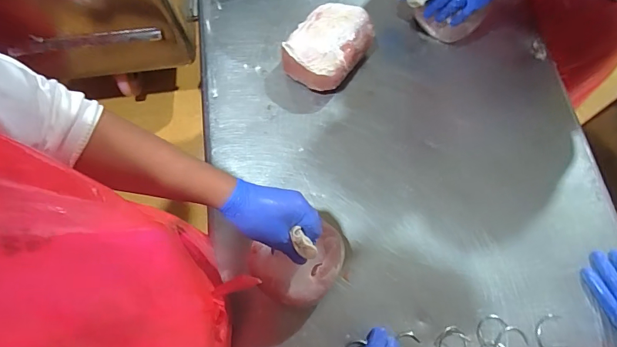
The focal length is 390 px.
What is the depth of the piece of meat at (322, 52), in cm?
74.9
